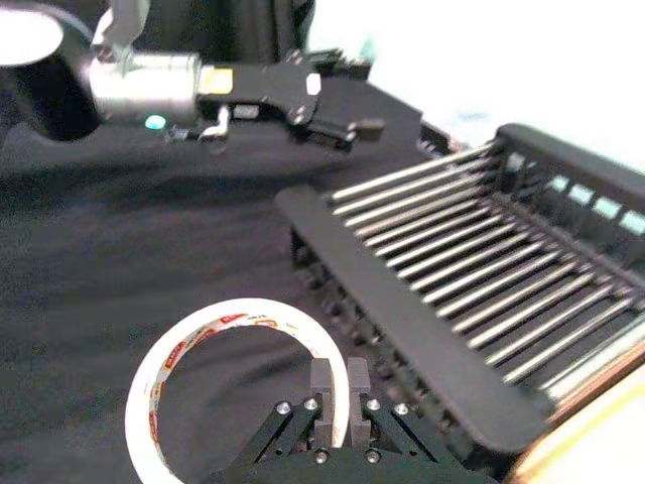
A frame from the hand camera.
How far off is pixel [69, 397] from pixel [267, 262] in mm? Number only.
180
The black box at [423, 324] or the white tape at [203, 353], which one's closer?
black box
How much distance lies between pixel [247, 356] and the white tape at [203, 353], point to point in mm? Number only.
33
